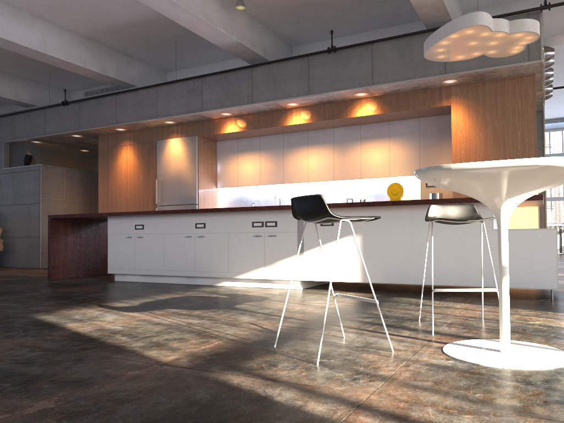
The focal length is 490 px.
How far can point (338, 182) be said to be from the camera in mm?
8473

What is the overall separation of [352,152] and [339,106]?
85 cm

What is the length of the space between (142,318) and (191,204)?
17.5 feet

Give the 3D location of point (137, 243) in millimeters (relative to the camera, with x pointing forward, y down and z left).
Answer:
(6649, 294, 2254)

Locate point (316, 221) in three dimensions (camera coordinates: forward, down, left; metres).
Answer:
(2.55, -0.01, -0.07)

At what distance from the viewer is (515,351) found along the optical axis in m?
2.54

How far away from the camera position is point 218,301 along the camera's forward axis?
4.66 meters

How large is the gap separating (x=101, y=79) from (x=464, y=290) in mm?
7951

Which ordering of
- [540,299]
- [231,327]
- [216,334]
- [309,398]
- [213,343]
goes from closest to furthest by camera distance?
1. [309,398]
2. [213,343]
3. [216,334]
4. [231,327]
5. [540,299]

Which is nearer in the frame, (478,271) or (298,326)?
(298,326)

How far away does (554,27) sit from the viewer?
682 cm

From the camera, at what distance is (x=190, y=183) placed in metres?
8.87

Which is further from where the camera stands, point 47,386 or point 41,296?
point 41,296

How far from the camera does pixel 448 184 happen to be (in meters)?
2.45

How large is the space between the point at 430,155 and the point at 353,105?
142 centimetres

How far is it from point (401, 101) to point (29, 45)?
18.4 feet

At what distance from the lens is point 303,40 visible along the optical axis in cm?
838

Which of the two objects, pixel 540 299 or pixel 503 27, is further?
pixel 503 27

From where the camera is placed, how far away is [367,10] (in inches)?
287

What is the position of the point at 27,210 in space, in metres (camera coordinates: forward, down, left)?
(10.23, -0.24, 5.78)

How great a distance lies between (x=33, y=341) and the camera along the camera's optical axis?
2931 mm

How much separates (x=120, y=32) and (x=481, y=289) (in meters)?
7.32

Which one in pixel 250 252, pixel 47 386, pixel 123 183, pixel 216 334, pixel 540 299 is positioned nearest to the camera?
pixel 47 386
